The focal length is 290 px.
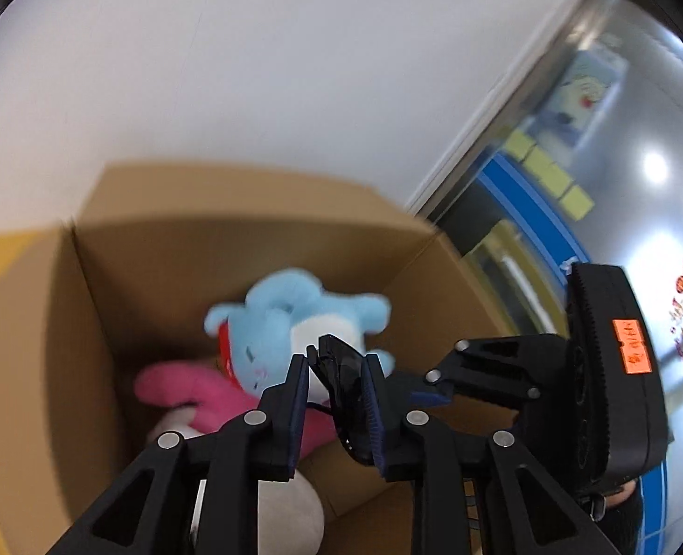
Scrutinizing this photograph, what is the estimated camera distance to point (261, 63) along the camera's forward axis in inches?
14.90

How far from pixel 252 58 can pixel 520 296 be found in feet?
2.825

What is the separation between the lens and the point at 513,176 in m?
0.678

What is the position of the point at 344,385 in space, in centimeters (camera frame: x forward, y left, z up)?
(12.6, -0.2, -5.0)

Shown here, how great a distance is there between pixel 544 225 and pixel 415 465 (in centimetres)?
79.7

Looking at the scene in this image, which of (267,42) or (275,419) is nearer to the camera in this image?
(275,419)

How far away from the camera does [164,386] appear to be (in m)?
0.251

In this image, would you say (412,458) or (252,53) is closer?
(412,458)

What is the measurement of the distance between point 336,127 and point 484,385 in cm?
56.9

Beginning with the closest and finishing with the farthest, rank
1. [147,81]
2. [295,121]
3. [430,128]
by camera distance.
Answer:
[147,81]
[295,121]
[430,128]

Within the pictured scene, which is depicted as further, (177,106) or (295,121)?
(295,121)

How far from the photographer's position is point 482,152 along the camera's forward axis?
2.337 ft

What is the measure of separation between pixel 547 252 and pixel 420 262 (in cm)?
51.5

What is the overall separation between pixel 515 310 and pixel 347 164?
620 millimetres

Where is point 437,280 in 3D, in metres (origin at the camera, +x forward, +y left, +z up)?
(0.362, -0.127, -0.004)

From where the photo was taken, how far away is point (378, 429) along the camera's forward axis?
0.246ft

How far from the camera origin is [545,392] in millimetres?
115

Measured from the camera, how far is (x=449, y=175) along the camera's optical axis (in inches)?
31.27

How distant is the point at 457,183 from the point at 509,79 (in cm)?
37.8

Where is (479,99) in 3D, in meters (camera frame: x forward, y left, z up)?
(0.602, -0.380, 0.484)

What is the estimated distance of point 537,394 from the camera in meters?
0.117

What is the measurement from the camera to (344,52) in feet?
1.353

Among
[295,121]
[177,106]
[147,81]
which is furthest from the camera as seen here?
[295,121]
